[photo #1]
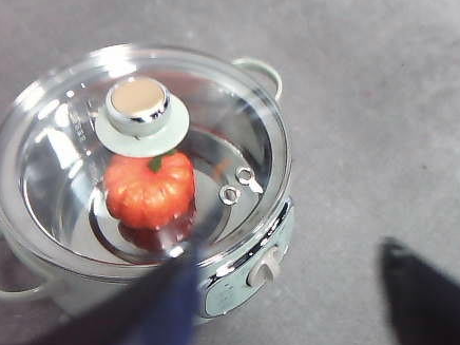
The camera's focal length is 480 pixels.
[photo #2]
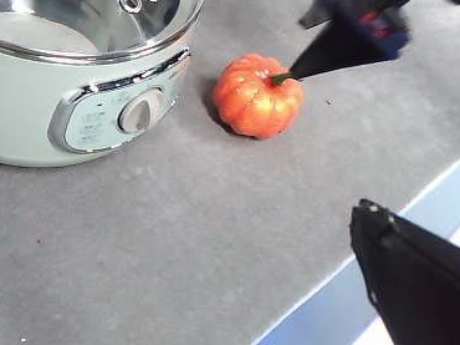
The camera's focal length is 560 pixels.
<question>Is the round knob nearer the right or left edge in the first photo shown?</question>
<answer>left</answer>
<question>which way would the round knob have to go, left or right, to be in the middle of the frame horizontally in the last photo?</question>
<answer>right</answer>
